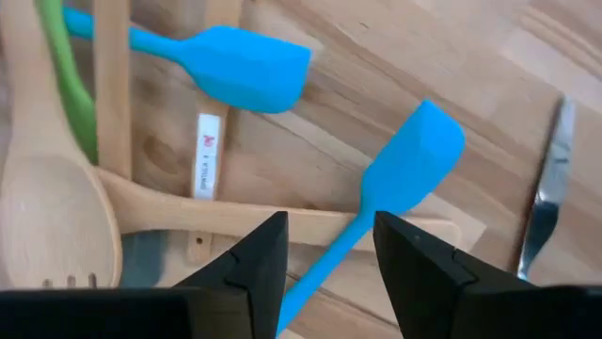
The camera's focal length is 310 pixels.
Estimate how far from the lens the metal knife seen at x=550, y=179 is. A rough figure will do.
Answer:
0.18 m.
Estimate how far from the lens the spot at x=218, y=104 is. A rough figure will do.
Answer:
0.18 m.
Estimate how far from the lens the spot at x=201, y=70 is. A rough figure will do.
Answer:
0.16 m.
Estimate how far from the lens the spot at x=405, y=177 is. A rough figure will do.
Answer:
0.16 m.
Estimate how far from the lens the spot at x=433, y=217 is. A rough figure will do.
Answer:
0.19 m.
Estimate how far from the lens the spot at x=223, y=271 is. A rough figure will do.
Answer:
0.06 m.
